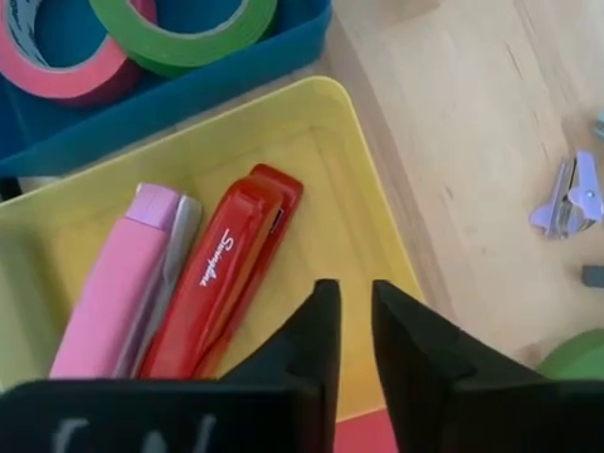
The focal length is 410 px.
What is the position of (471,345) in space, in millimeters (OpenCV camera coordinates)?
(28, 20, 67)

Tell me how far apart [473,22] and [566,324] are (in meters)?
0.217

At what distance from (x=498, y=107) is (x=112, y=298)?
0.276 meters

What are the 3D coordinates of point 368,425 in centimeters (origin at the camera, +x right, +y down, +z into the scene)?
(3.7, 11.3, 22.7)

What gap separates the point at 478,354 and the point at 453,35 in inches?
10.79

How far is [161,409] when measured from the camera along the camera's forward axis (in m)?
0.035

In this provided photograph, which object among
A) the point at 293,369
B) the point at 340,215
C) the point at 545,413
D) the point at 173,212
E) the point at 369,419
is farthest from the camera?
the point at 340,215

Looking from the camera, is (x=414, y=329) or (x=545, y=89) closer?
(x=414, y=329)

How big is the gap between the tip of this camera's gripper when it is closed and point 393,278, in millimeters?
178

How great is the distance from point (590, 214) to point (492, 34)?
0.139 metres

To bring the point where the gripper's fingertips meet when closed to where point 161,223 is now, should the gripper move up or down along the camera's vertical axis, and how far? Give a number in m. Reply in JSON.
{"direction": "up", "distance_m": 0.022}

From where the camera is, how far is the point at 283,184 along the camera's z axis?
0.916 ft

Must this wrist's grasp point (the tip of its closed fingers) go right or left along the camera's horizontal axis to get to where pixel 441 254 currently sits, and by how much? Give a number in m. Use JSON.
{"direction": "right", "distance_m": 0.081}

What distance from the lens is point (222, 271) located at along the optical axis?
0.772ft

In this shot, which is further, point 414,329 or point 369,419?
point 369,419

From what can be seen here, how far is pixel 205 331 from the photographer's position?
0.244m

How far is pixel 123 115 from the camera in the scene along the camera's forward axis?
24.2cm

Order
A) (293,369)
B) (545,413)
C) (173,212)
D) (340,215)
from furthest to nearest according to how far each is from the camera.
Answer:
(340,215) > (173,212) > (293,369) > (545,413)

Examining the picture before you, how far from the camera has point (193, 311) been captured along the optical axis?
0.783 feet

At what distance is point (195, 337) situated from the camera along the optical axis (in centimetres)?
24.3

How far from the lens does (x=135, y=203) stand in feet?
0.837

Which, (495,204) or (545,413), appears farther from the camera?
(495,204)

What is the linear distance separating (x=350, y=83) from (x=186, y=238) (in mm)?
156

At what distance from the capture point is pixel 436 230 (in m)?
0.279

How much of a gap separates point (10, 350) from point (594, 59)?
422mm

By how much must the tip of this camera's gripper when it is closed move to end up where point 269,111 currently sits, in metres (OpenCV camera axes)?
(-0.034, -0.089, 0.135)

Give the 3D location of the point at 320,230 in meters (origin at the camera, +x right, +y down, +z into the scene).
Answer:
(0.013, 0.003, 0.288)
